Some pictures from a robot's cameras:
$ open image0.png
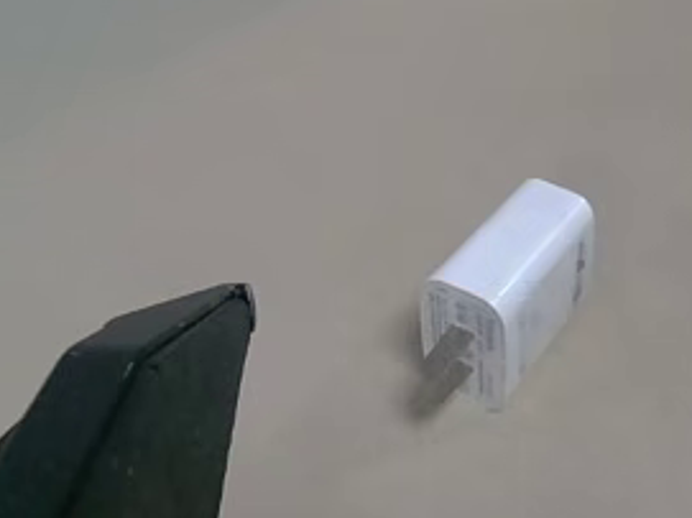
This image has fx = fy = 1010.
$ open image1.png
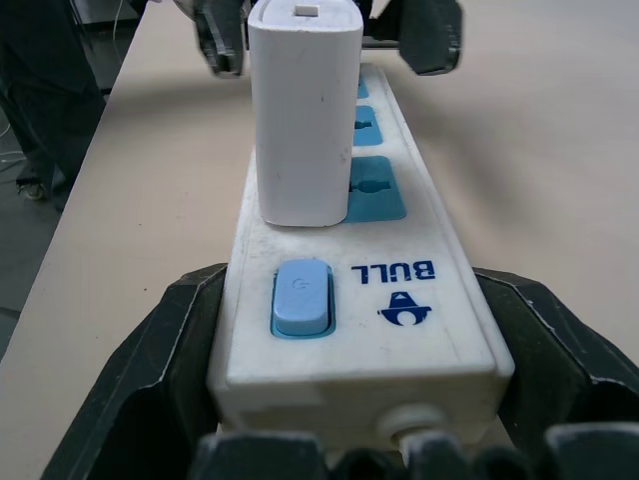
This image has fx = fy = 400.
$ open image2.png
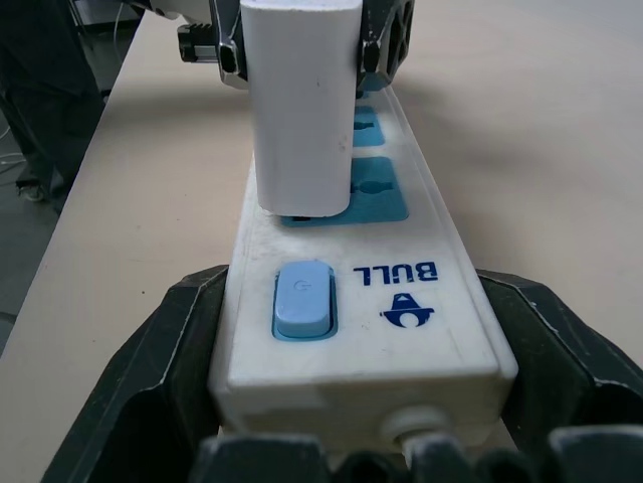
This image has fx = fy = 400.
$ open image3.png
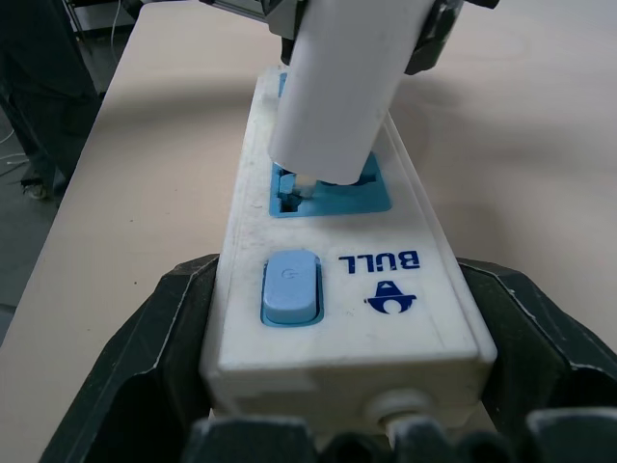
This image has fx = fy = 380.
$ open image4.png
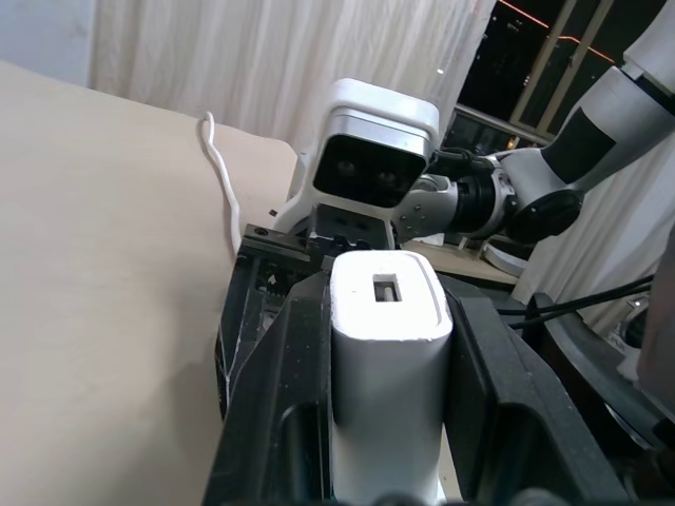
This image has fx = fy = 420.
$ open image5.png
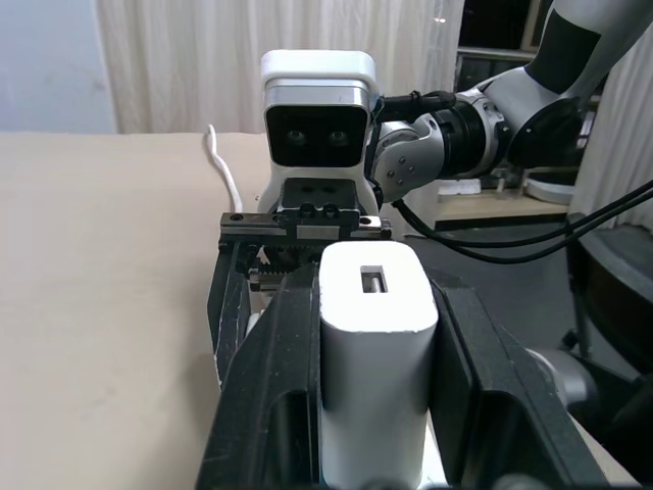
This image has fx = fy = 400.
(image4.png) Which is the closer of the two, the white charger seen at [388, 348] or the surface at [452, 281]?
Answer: white charger seen at [388, 348]
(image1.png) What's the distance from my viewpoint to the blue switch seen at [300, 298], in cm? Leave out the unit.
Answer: 7.7
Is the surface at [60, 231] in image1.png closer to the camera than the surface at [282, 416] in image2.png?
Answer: No
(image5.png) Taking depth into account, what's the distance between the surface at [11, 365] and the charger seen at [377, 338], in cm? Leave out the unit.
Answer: 19.0
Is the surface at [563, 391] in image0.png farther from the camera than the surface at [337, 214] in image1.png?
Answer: Yes
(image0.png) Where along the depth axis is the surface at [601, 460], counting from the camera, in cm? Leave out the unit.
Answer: 23.2
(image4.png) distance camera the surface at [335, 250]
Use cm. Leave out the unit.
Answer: 17.5
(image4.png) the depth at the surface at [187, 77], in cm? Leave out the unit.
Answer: 137.3
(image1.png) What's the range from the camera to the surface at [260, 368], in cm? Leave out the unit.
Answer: 6.9
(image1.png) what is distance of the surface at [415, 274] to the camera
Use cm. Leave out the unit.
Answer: 8.4
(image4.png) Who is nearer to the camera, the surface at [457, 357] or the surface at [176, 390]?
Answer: surface at [457, 357]
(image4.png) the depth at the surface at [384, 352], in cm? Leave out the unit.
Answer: 7.2
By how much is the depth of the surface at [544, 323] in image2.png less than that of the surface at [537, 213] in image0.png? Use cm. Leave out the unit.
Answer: 17.1
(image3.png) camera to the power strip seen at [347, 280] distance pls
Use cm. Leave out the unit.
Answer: 7.9
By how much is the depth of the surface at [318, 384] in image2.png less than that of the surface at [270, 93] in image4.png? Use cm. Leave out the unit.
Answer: 139.3
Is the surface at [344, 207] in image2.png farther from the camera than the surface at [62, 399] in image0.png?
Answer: Yes
